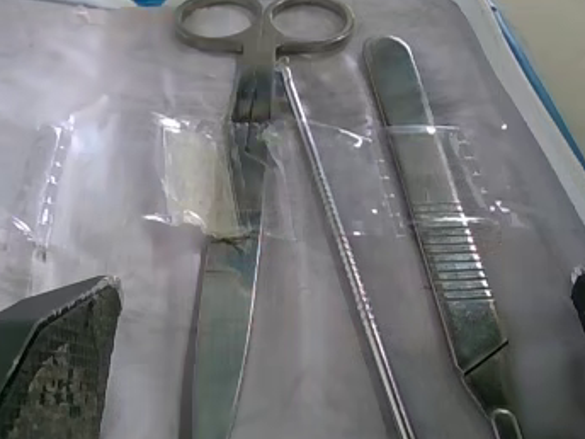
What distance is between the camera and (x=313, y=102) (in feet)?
0.479

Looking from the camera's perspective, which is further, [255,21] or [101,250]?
[255,21]

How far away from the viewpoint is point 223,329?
104 mm

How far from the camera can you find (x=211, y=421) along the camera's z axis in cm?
9.4

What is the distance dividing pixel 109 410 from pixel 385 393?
0.131 feet

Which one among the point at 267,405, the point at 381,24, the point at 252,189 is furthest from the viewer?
the point at 381,24

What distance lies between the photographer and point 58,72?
0.154 meters

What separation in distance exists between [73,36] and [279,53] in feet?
0.169

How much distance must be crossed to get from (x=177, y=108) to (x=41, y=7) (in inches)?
2.33

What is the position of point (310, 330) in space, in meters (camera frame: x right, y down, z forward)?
(0.003, 0.017, 0.104)

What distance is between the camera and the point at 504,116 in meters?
0.140

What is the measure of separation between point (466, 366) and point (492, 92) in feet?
0.229

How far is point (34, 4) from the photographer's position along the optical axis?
0.576 ft

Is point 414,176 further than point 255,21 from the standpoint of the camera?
No

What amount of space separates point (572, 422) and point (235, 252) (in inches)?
2.29

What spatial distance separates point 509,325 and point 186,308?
0.051 m

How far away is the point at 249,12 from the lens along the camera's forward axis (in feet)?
0.570

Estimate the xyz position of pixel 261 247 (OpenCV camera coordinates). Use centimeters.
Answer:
(-0.5, 0.5, 11.6)

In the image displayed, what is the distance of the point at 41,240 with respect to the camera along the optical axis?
0.117m

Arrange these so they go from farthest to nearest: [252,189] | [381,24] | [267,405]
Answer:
[381,24] > [252,189] > [267,405]

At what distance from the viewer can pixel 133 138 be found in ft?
0.449

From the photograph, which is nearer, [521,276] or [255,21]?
[521,276]

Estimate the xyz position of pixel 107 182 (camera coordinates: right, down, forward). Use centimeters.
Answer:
(-3.5, -0.7, 12.7)
